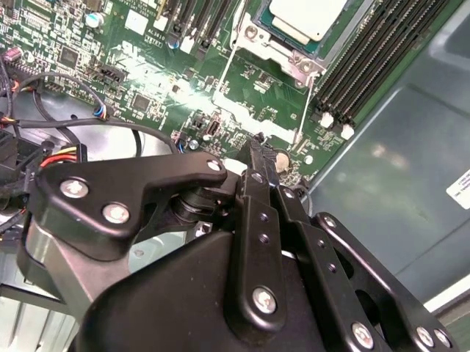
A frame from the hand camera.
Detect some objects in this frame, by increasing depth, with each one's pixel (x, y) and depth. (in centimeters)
1. black memory slot: [200, 21]; 19.4 cm
2. black memory slot: [393, 18]; 19.5 cm
3. black memory slot: [214, 28]; 19.8 cm
4. black memory slot: [382, 49]; 20.5 cm
5. black memory slot: [346, 60]; 20.9 cm
6. black cable: [25, 83]; 20.9 cm
7. green motherboard: [161, 65]; 21.4 cm
8. black cable: [65, 132]; 22.4 cm
9. black cable: [310, 208]; 24.5 cm
10. black cable: [137, 138]; 24.9 cm

